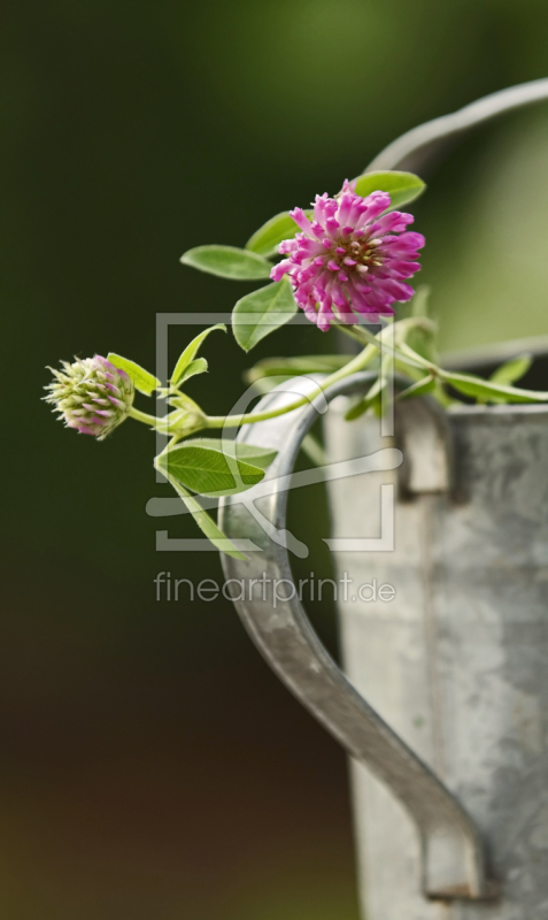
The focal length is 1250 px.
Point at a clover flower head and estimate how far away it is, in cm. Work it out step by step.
Location: (349, 258)
Edge pixels: (295, 296), (411, 215)
Span in the image = √((411 − 295)² + (296 − 215)²) = 141 px
True span ≈ 2.9 cm
Depth = focal length × true span / span in the image = 1250 × 2.9 / 141 = 25.7 cm
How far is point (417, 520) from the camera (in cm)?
31.9
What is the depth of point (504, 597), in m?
0.31
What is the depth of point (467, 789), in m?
0.32
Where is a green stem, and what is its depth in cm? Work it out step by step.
Location: (315, 393)
Edge pixels: (138, 421), (409, 350)
Span in the image = √((409 − 138)² + (421 − 350)²) = 280 px
True span ≈ 6.1 cm
Depth = focal length × true span / span in the image = 1250 × 6.1 / 280 = 27.2 cm
